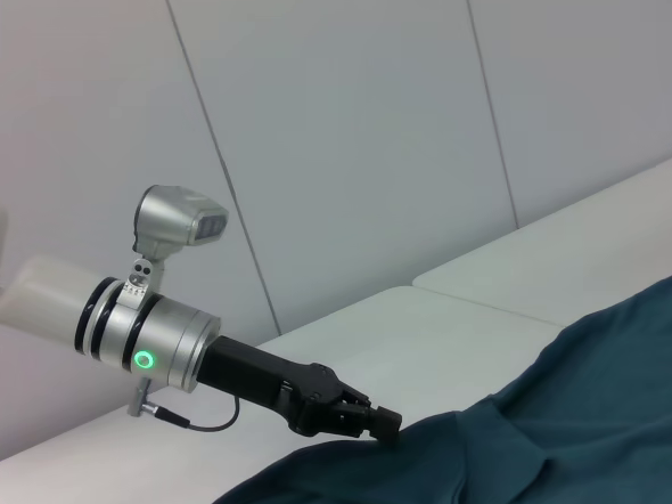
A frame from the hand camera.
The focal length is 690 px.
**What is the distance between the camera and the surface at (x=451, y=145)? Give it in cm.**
96.6 cm.

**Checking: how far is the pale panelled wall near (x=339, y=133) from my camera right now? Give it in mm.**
906 mm.

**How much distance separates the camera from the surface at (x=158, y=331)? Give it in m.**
0.480 m.

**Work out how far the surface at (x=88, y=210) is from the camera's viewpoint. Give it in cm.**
81.1 cm.

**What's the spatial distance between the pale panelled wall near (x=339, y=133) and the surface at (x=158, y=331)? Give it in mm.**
492 mm.

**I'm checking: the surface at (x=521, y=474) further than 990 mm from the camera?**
Nope.

